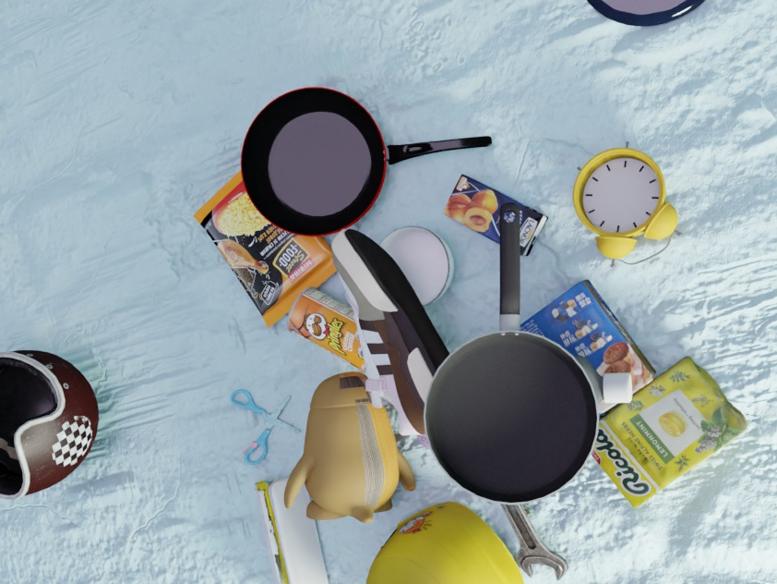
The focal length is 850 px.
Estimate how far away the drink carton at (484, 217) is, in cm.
114.9
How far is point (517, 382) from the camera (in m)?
0.994
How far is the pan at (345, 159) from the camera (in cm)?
120.0
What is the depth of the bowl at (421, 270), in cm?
118.4
